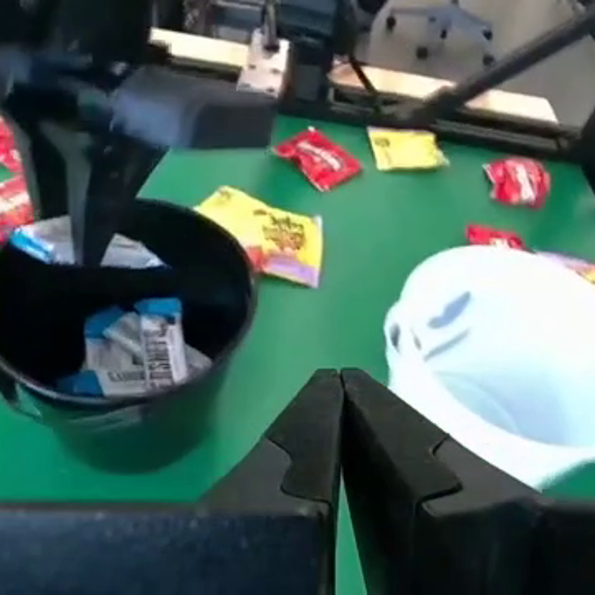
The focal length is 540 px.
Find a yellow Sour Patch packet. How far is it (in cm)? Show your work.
Location: (407, 149)
Edges: (372, 149), (438, 149)
Span in pixels = 438 - 372 = 66 px
Actual span ≈ 7.8 cm
Depth = focal length × actual span / span in pixels = 540 × 7.8 / 66 = 63.8 cm
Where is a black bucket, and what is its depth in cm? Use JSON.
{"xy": [131, 435], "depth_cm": 27.1}
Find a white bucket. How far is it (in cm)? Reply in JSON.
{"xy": [524, 366], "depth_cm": 38.0}
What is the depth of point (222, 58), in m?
0.718
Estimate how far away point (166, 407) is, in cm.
25.6
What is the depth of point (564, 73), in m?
2.680
